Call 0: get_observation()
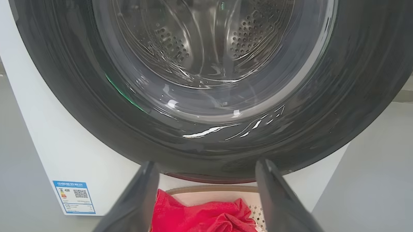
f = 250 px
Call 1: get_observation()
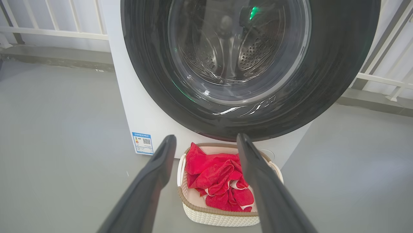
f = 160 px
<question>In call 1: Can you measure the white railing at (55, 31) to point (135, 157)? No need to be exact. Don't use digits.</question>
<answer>One hundred forty-five centimetres</answer>
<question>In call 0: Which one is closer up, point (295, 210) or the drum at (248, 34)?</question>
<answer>Point (295, 210)</answer>
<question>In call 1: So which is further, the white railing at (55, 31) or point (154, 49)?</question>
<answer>The white railing at (55, 31)</answer>
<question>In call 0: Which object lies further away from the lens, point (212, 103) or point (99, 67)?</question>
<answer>Point (212, 103)</answer>
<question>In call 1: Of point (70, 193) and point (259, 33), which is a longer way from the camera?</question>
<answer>Point (70, 193)</answer>
